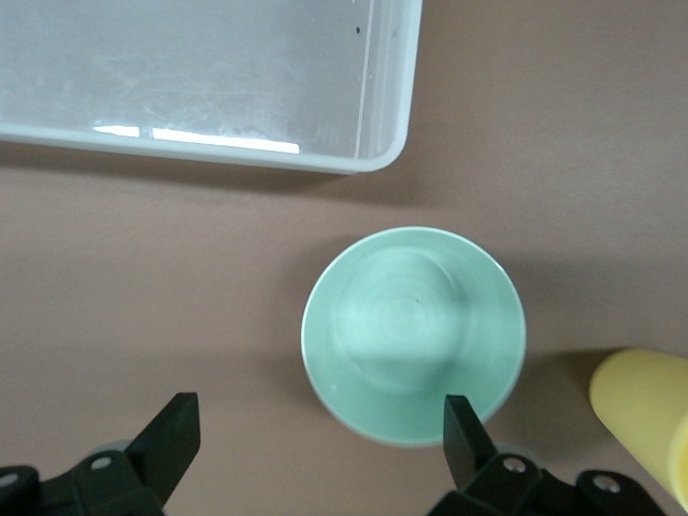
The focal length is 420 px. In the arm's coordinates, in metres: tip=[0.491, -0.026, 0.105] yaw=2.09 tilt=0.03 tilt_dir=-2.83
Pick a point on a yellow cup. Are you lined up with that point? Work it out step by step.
Yellow cup: pixel (639, 386)
Going straight down, the gripper lands at: (329, 357)
Offset right in the picture: about 0.175 m
Offset up in the picture: about -0.015 m
Picture right, in the arm's axes = (cos(yaw), sin(yaw)) = (cos(2.09), sin(2.09)) = (-0.496, 0.868)
Picture up, in the arm's axes = (-sin(yaw), cos(yaw)) = (-0.868, -0.496)
Move = offset right * picture right + offset up * picture up = 0.175 * (-0.496, 0.868) + (-0.015) * (-0.868, -0.496) = (-0.074, 0.159) m
New position = tip + move = (0.491, -0.026) + (-0.074, 0.159) = (0.417, 0.133) m
Length of the move = sqrt((-0.074)^2 + 0.159^2) = 0.175 m
Lined up (within 0.02 m)? 0.175 >= 0.02, so no
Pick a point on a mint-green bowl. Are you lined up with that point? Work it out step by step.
Mint-green bowl: pixel (414, 321)
Going straight down, the gripper lands at: (329, 357)
Offset right in the picture: about 0.055 m
Offset up in the picture: about 0.017 m
Picture right, in the arm's axes = (cos(yaw), sin(yaw)) = (cos(2.09), sin(2.09)) = (-0.496, 0.868)
Picture up, in the arm's axes = (-sin(yaw), cos(yaw)) = (-0.868, -0.496)
Move = offset right * picture right + offset up * picture up = 0.055 * (-0.496, 0.868) + 0.017 * (-0.868, -0.496) = (-0.042, 0.039) m
New position = tip + move = (0.491, -0.026) + (-0.042, 0.039) = (0.449, 0.013) m
Length of the move = sqrt((-0.042)^2 + 0.039^2) = 0.057 m
Lined up (within 0.02 m)? 0.057 >= 0.02, so no
